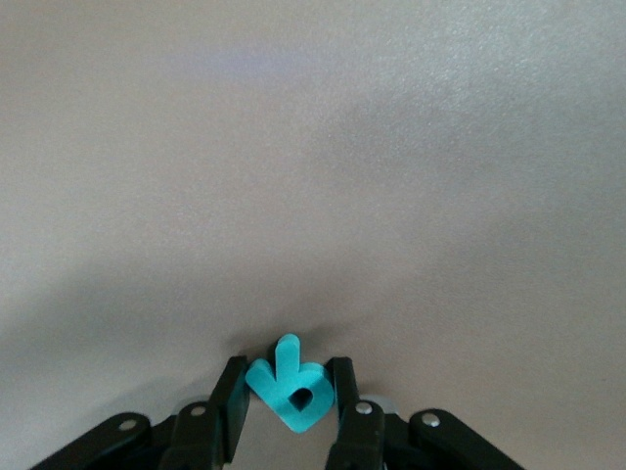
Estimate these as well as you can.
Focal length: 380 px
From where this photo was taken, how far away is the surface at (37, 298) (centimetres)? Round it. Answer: 16 centimetres.
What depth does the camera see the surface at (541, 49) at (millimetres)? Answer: 138 millimetres.
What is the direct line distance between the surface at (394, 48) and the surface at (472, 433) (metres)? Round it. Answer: 0.13 metres.
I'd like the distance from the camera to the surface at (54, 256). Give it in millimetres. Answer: 157 millimetres.
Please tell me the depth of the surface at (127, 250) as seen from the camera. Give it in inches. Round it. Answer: 6 inches.
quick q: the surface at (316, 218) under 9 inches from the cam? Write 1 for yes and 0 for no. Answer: 1
